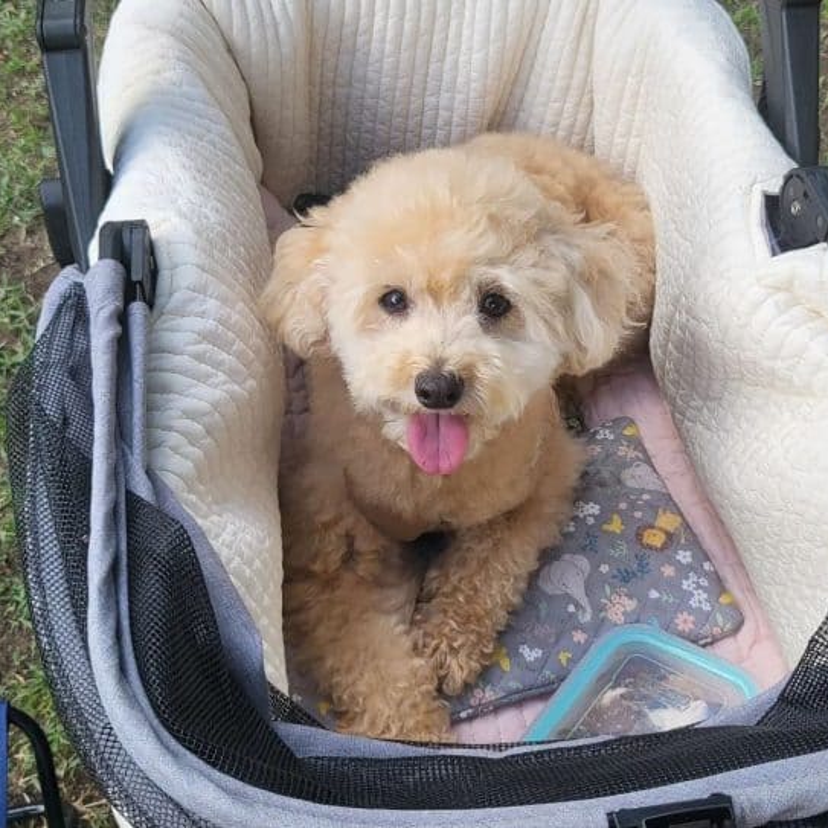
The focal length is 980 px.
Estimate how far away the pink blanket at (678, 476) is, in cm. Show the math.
Endpoints: (640, 357), (460, 742)
Real size ≈ 24.9 cm
Size in the image = √((640 - 460)² + (742 - 357)²) = 425 px
Distance = focal length × real size / size in the image = 980 × 24.9 / 425 = 57.4 cm
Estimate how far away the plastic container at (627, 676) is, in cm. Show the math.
Endpoints: (540, 713), (757, 693)
Real size ≈ 11.3 cm
Size in the image = √((757 - 540)² + (713 - 693)²) = 218 px
Distance = focal length × real size / size in the image = 980 × 11.3 / 218 = 50.8 cm
